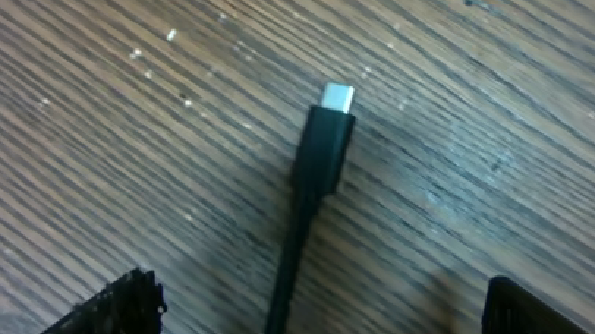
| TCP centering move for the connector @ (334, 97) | 0 cm right, 3 cm up |
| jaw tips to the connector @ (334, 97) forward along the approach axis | 4 cm |
